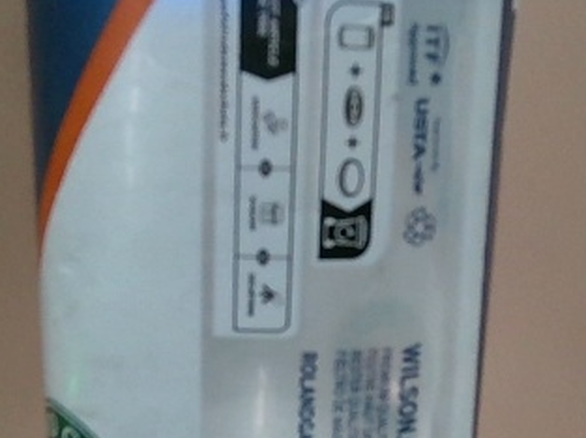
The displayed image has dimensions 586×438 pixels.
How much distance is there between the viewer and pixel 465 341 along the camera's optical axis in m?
0.099

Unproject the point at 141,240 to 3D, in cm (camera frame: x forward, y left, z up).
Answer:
(8.6, 1.8, -0.3)

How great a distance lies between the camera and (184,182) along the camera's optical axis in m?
0.085

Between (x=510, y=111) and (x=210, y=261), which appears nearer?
(x=210, y=261)

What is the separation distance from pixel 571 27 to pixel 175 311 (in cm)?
22.1

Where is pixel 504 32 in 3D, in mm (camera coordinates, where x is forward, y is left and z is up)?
(96, -28, 25)

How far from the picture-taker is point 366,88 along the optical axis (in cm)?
8.6

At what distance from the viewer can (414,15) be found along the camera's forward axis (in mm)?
86

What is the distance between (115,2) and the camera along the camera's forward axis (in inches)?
3.25

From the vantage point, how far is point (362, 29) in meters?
0.084

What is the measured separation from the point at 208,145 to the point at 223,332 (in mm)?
22

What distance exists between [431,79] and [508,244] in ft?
0.587

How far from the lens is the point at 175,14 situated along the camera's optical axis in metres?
0.082

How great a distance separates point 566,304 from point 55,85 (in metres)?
0.214

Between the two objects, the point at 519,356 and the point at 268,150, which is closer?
the point at 268,150

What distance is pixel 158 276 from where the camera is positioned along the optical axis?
8.7 centimetres

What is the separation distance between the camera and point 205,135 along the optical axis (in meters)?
0.084

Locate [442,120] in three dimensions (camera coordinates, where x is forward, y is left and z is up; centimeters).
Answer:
(9.0, -1.9, 1.2)

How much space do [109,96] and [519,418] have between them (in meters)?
0.214

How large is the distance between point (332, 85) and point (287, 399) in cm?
3.8
